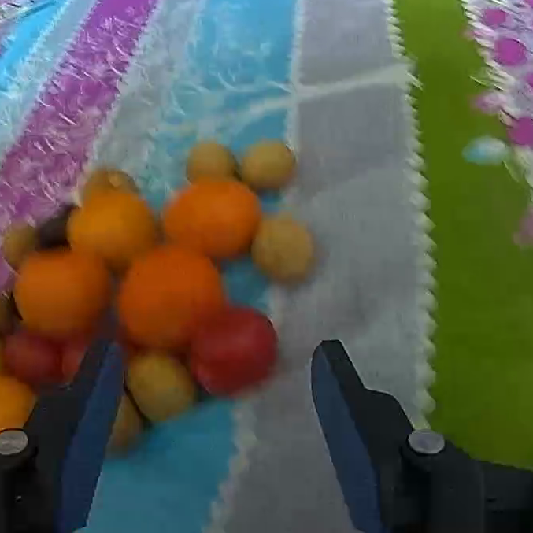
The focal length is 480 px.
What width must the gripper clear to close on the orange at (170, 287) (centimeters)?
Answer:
3.9 centimeters
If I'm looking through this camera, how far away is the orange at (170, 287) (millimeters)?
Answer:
164 millimeters
